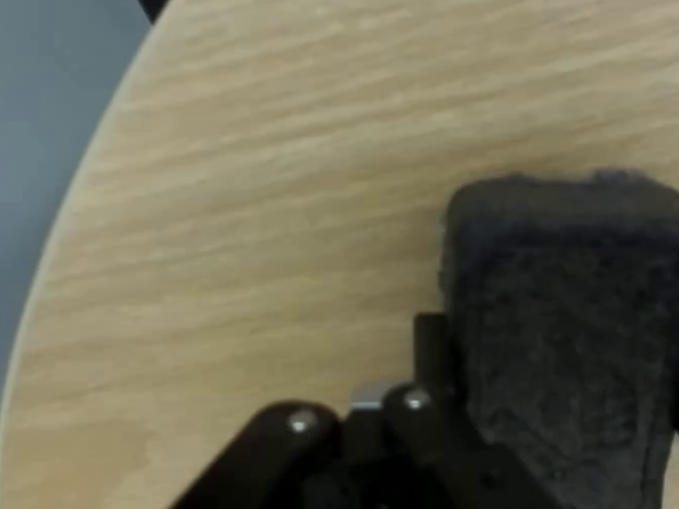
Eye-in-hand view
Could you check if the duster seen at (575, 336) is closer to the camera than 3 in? No.
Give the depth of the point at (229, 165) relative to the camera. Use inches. 6.7 in.
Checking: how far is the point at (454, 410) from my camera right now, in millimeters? 120 mm.
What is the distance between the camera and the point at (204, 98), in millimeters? 164 mm.
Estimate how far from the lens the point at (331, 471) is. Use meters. 0.114 m.
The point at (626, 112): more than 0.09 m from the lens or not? Yes.
